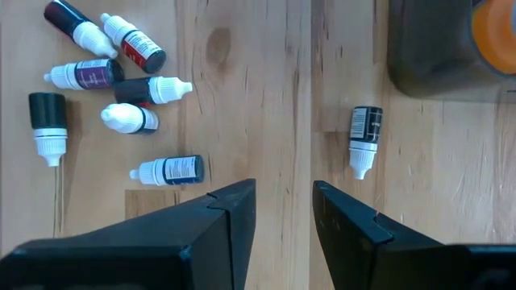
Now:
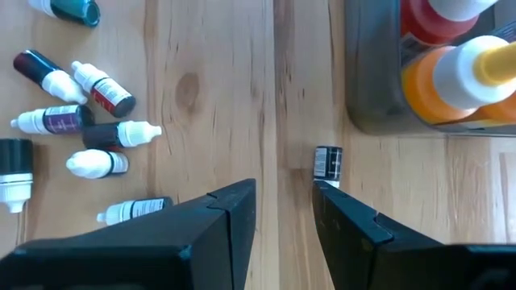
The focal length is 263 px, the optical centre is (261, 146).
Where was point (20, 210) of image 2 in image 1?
[57, 164]
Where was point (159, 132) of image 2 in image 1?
[190, 89]
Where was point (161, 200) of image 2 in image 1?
[193, 158]
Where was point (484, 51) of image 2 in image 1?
out of view
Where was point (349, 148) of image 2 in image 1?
[388, 110]
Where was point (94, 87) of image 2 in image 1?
[124, 40]
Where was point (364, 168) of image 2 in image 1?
[403, 133]
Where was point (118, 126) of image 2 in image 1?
[149, 82]
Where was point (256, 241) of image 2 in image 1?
[287, 203]
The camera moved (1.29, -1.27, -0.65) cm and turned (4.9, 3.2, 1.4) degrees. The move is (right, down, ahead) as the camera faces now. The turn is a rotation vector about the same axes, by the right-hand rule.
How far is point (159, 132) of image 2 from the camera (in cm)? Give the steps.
Match in image 1: (190, 89)
Lens distortion: small
Without the rotation = (190, 89) rotated by (-4.9, -3.2, -1.4) degrees = (174, 113)
Disparity in y = 113 - 132 = -19 px
Pixels from centre = 113 - 146 = -33 px
Depth = (focal length × move down - pixels from centre × move ahead) / disparity = (263 × (-1.27) - (-33) × (-0.65)) / (-19) = (-334.01 - 21.45) / (-19) = -355.46 / (-19) = 18.7 cm
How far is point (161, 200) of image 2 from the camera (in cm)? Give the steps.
Match in image 1: (193, 158)
Lens distortion: small
Without the rotation = (193, 158) rotated by (-4.9, -3.2, -1.4) degrees = (177, 183)
Disparity in y = 183 - 200 = -17 px
Pixels from centre = 183 - 146 = 37 px
Depth = (focal length × move down - pixels from centre × move ahead) / disparity = (263 × (-1.27) - 37 × (-0.65)) / (-17) = (-334.01 - (-24.05)) / (-17) = -309.96 / (-17) = 18.2 cm
